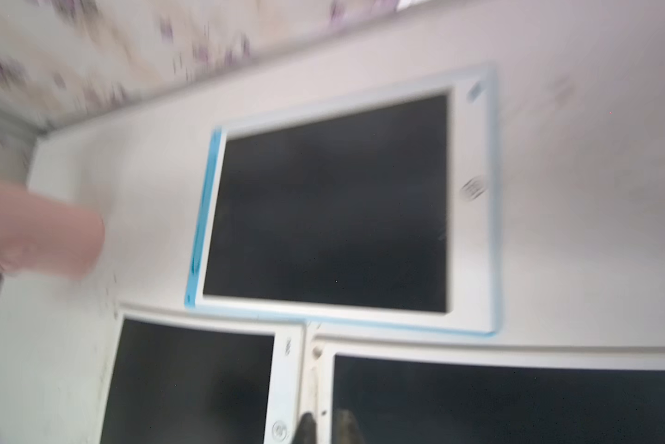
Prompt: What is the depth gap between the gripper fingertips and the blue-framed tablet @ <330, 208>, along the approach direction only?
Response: around 7.8 inches

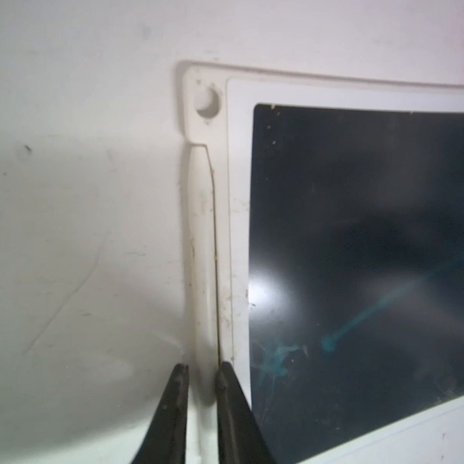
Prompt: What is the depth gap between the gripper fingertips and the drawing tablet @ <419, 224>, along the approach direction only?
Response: around 1.5 inches

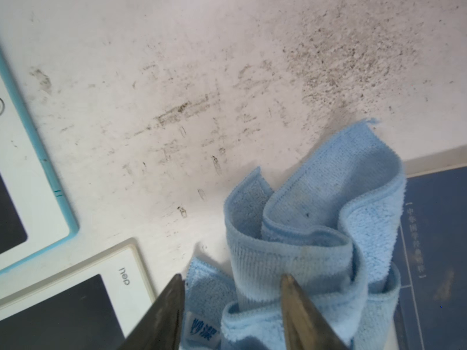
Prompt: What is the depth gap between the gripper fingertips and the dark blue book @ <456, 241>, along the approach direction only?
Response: around 1.5 inches

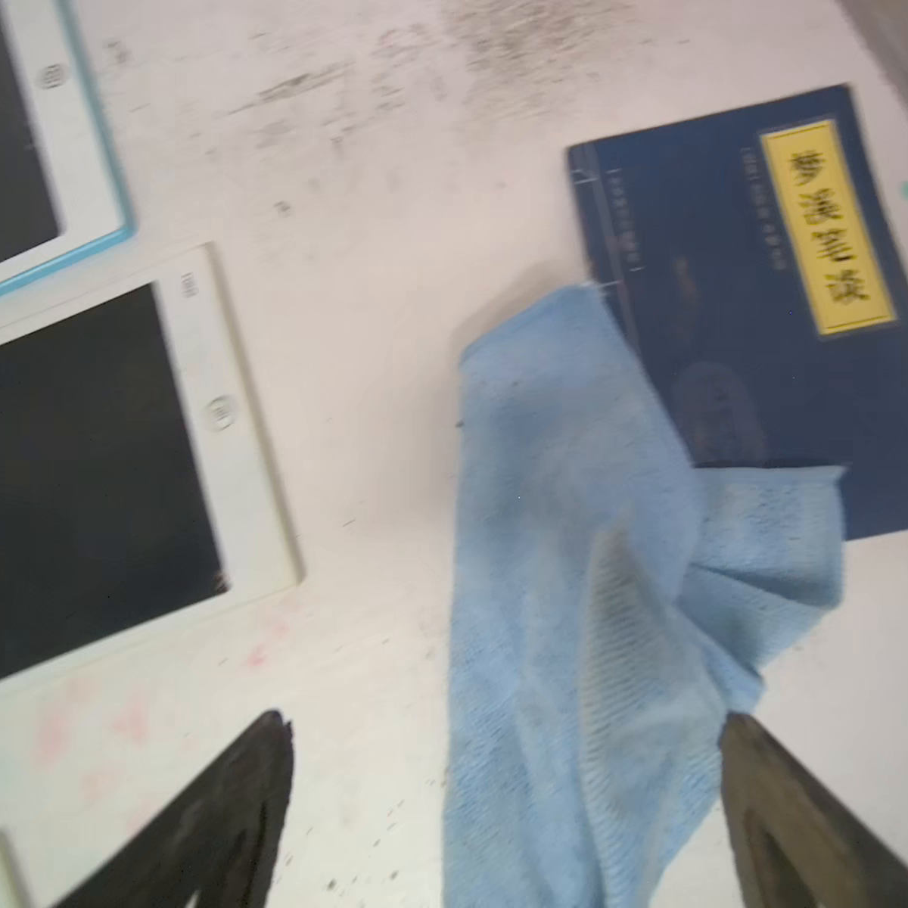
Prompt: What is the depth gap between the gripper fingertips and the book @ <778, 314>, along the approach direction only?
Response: around 6.2 inches

